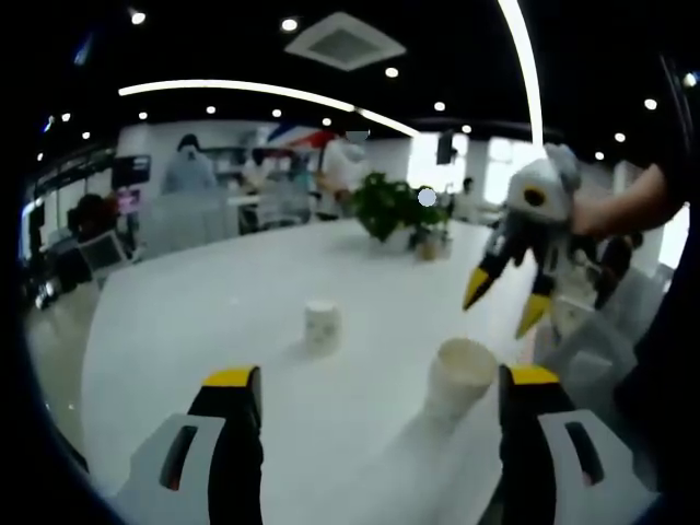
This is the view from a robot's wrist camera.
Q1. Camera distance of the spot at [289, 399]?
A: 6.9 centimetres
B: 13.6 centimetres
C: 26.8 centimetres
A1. C: 26.8 centimetres

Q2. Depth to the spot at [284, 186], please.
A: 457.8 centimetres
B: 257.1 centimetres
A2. B: 257.1 centimetres

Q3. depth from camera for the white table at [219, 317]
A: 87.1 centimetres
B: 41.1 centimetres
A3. B: 41.1 centimetres

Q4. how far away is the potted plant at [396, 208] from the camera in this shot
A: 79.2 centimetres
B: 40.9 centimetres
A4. A: 79.2 centimetres

